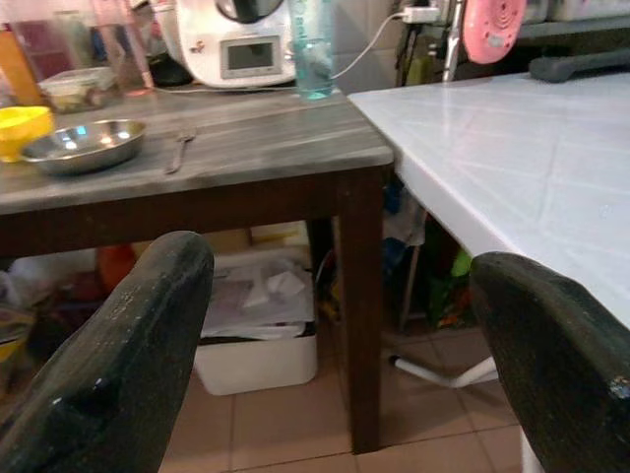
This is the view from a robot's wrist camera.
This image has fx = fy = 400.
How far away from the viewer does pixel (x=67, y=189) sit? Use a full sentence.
Seen from the camera, pixel (x=67, y=189) lies at a depth of 45.3 cm.
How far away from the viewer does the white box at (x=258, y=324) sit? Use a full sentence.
Seen from the camera, the white box at (x=258, y=324) lies at a depth of 89.4 cm.
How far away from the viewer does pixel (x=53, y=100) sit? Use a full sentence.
Seen from the camera, pixel (x=53, y=100) lies at a depth of 76.6 cm.
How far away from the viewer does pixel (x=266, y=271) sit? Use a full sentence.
Seen from the camera, pixel (x=266, y=271) lies at a depth of 101.2 cm.
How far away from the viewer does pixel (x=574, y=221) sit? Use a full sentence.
Seen from the camera, pixel (x=574, y=221) lies at a depth of 29.7 cm.
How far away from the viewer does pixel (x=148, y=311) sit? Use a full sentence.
Seen from the camera, pixel (x=148, y=311) lies at a depth of 6.7 cm.
